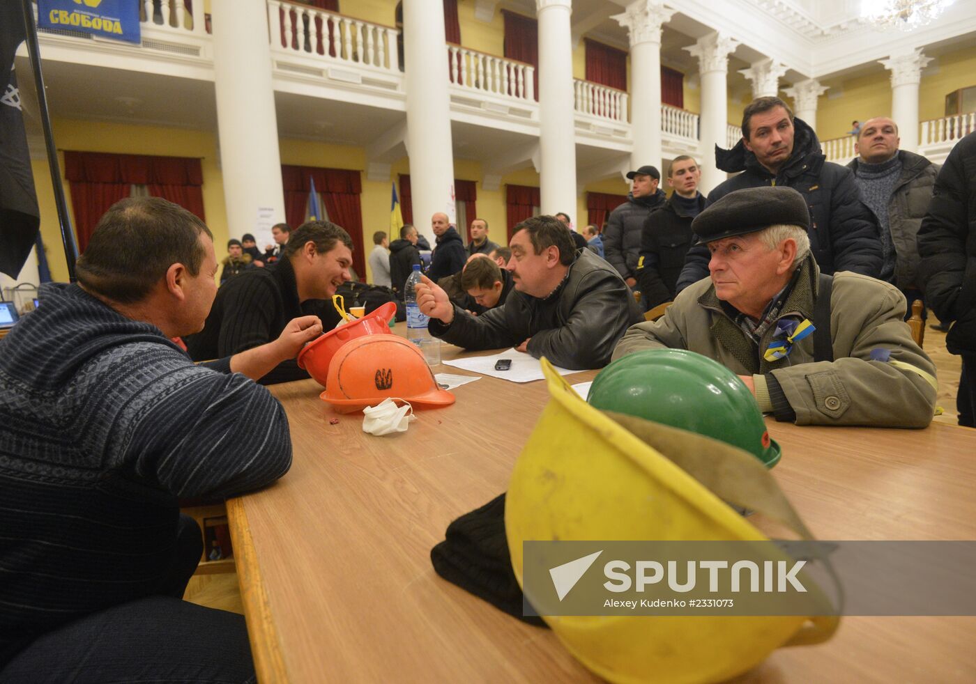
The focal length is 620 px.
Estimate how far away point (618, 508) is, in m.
0.564
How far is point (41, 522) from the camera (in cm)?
93.4
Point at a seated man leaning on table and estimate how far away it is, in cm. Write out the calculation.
Location: (783, 315)
Edge pixels: (693, 230), (930, 418)
Apparent size = sqrt((930 - 693)^2 + (418 - 230)^2) = 303 px
Physical size ≈ 64.8 cm
Distance from the camera = focal length * physical size / apparent size = 620 * 64.8 / 303 = 132.6 cm
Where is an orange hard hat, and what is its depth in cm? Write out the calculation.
Location: (380, 375)
Edge pixels: (329, 372), (453, 395)
Apparent size = sqrt((453 - 329)^2 + (395 - 372)^2) = 126 px
Physical size ≈ 28.6 cm
Distance from the camera = focal length * physical size / apparent size = 620 * 28.6 / 126 = 140.7 cm
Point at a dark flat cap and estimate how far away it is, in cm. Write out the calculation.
Location: (751, 213)
Edge pixels: (691, 224), (805, 201)
Apparent size = sqrt((805 - 691)^2 + (224 - 201)^2) = 116 px
Physical size ≈ 25.0 cm
Distance from the camera = focal length * physical size / apparent size = 620 * 25.0 / 116 = 133.6 cm
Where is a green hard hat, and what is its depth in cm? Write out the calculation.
Location: (686, 398)
Edge pixels: (604, 369), (778, 445)
Apparent size = sqrt((778 - 604)^2 + (445 - 369)^2) = 190 px
Physical size ≈ 23.6 cm
Distance from the camera = focal length * physical size / apparent size = 620 * 23.6 / 190 = 77.0 cm
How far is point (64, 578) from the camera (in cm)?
95.0
